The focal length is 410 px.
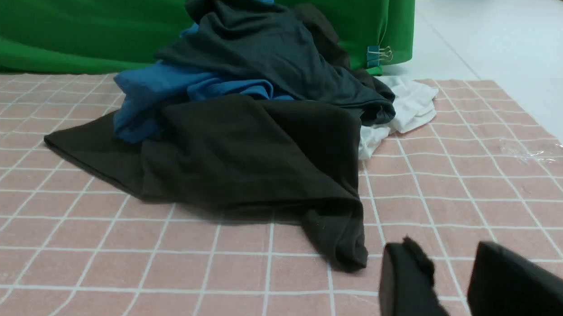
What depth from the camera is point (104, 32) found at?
2.184 ft

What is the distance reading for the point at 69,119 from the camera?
55.8cm

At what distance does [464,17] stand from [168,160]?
2.837ft

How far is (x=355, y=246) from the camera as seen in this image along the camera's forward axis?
332mm

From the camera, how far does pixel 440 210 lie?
1.276 feet

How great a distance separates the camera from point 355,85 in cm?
49.1

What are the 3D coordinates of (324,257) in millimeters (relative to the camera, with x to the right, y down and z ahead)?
(36, 84, 341)

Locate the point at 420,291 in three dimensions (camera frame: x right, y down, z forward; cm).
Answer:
(3.0, 2.8, 8.6)

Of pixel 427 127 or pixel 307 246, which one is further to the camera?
pixel 427 127

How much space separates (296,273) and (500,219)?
0.658 feet

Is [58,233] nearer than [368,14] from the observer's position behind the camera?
Yes

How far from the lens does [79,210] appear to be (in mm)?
399

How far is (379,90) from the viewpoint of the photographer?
526 mm

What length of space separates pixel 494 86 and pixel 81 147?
1.918 ft

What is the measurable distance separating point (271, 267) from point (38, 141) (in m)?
0.35

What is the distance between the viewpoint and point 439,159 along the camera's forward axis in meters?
0.46

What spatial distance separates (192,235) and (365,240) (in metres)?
0.15

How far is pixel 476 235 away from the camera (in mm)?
359

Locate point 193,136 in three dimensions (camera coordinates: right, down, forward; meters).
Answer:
(-0.083, -0.020, 0.390)

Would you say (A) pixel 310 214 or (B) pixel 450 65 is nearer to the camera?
(A) pixel 310 214

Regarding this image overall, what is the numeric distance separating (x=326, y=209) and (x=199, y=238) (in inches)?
4.57
